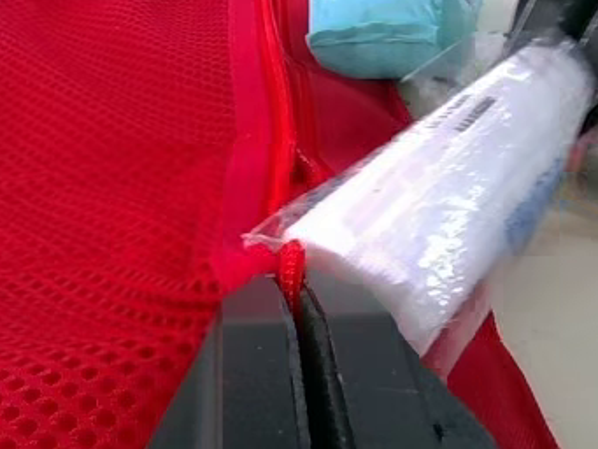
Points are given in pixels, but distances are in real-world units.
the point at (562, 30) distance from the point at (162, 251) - 0.09 m.
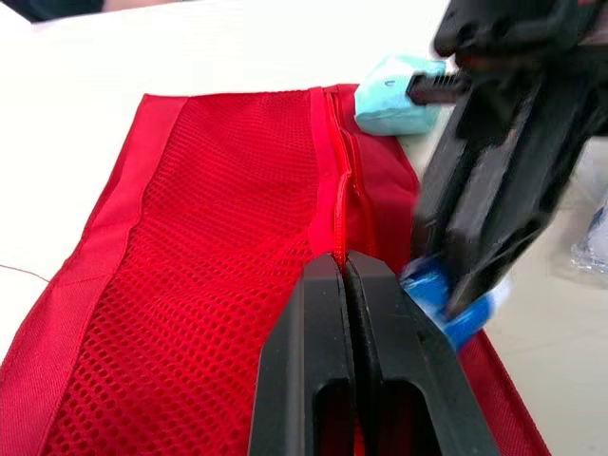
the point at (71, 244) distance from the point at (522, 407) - 0.22 m.
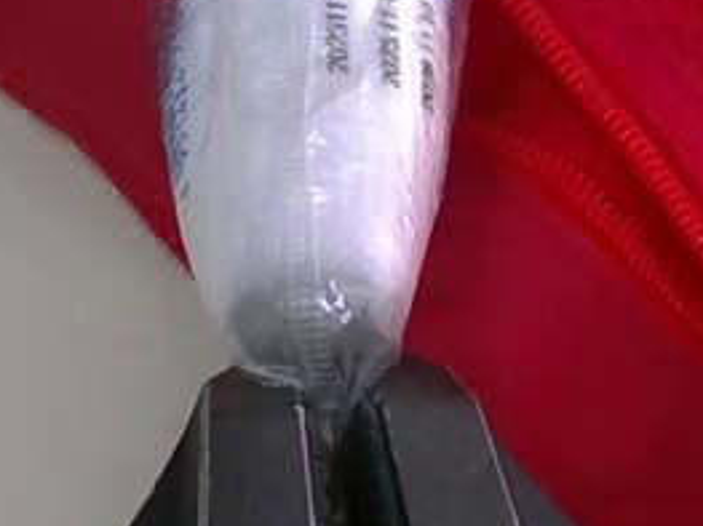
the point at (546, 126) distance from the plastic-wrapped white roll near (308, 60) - 0.04 m.
